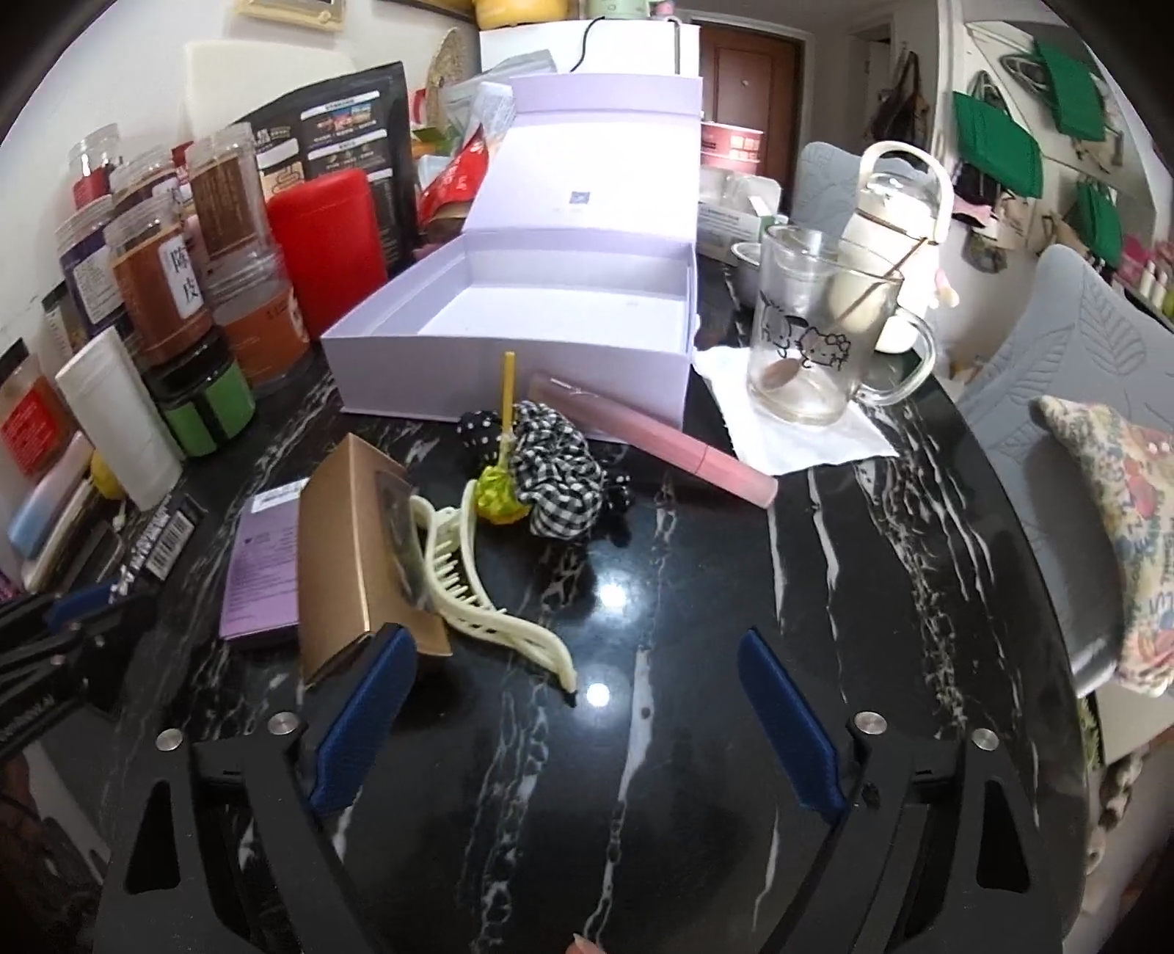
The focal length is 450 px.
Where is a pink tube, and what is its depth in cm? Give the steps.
Pixel: (661, 441)
Opposite edges: (530, 383), (776, 494)
Size in the image = √((776 - 530)² + (494 - 383)²) = 270 px
Real size ≈ 13.0 cm
Distance from the camera = focal length × real size / size in the image = 450 × 13.0 / 270 = 21.7 cm
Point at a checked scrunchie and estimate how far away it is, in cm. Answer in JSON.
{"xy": [558, 478], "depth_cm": 16.3}
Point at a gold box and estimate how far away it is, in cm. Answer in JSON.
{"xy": [353, 551], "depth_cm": 13.3}
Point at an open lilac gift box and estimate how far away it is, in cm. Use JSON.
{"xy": [529, 323], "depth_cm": 33.5}
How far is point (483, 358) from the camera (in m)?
0.22
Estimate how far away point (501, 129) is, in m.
0.39
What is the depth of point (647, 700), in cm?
15.0
